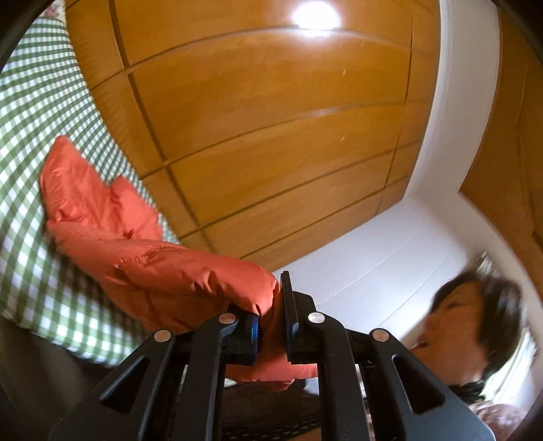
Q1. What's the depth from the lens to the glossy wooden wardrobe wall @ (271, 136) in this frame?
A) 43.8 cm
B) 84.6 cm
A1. B) 84.6 cm

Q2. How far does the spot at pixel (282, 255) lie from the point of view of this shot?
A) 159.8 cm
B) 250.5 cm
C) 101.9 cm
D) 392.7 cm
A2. A) 159.8 cm

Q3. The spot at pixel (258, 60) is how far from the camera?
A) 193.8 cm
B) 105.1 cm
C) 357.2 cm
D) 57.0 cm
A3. D) 57.0 cm

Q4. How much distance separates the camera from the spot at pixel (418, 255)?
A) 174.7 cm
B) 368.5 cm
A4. A) 174.7 cm

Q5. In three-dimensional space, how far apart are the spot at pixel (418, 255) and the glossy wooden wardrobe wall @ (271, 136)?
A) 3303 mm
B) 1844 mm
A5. B) 1844 mm

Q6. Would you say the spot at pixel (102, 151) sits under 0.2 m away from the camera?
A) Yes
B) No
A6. B) No

